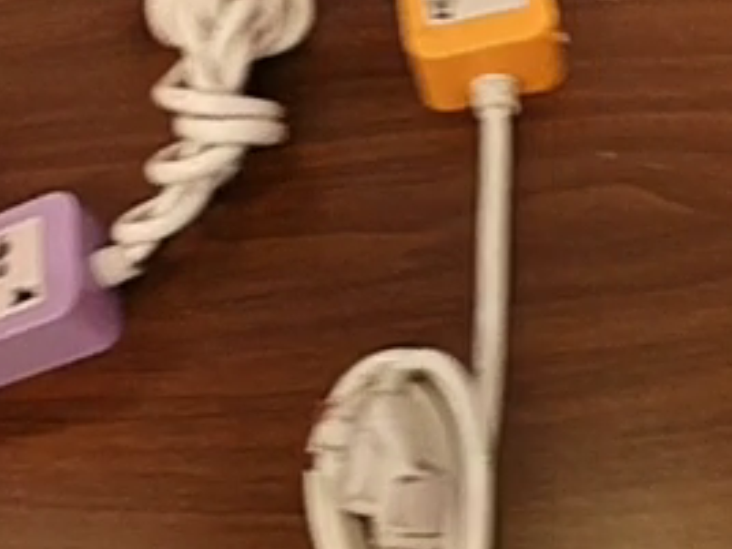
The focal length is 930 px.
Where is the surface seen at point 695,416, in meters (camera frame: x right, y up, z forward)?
(0.095, -0.041, 0.256)

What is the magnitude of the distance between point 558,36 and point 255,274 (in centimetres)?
12.9

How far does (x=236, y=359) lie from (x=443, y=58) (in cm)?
11.8

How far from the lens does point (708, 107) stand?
298 millimetres

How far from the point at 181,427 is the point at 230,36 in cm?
13.1

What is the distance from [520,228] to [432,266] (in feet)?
0.101

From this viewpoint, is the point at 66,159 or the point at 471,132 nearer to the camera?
the point at 471,132

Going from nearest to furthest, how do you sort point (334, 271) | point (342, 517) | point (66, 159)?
point (342, 517)
point (334, 271)
point (66, 159)

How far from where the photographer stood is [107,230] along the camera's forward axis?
33.9 cm

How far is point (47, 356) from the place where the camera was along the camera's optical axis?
31.1 cm

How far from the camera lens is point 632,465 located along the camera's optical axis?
25.5 cm

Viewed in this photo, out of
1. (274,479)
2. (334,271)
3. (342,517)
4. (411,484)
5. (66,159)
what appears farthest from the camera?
(66,159)

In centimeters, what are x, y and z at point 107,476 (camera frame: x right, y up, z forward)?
(-8.7, -6.5, 29.7)

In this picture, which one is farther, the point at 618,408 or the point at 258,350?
the point at 258,350

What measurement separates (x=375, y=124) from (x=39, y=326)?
0.441ft

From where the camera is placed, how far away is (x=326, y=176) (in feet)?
1.062

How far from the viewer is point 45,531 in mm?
295

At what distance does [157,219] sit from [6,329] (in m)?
0.062

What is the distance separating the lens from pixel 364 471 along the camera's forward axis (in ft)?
0.779

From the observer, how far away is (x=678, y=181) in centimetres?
28.9

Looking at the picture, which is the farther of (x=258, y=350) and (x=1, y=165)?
(x=1, y=165)

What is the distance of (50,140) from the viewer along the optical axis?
36.7cm

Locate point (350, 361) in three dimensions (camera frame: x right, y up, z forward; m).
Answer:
(-0.005, -0.027, 0.291)
